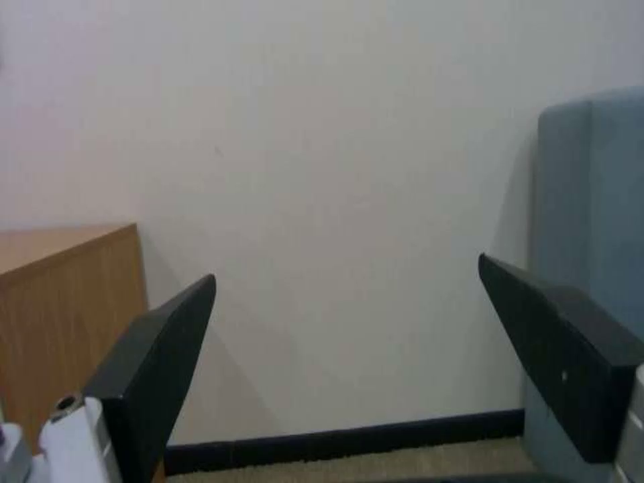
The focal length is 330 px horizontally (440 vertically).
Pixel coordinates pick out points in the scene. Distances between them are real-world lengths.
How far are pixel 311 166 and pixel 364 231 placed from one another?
154 millimetres

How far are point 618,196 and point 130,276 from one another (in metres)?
0.87

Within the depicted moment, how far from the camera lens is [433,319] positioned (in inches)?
29.54

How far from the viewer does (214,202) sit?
676 mm

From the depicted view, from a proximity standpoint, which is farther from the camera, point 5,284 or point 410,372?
point 410,372

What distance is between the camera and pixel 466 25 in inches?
24.66

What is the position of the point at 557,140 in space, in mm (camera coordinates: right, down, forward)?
(425, -139, 583)

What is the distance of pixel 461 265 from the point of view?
28.62 inches

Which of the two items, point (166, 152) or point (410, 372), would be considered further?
point (410, 372)

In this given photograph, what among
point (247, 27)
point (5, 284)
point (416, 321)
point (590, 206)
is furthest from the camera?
point (416, 321)

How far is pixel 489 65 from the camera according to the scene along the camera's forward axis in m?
0.64

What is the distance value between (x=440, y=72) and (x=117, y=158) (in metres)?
0.66

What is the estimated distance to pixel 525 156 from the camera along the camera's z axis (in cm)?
68.2

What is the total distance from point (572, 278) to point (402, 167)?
339 mm

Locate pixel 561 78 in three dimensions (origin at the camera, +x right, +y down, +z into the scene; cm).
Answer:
(48.4, -25.0, 65.2)

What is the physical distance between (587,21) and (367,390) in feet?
2.42

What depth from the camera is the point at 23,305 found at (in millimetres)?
396

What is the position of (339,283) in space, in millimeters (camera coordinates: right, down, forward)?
(38, 68, 723)

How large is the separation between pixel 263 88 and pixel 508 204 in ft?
1.80

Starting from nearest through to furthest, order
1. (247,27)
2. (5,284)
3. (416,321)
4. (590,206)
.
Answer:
(5,284) → (590,206) → (247,27) → (416,321)

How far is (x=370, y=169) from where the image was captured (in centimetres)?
67.5

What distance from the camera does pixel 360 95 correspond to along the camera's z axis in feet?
2.12

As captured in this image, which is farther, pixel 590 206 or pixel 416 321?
pixel 416 321
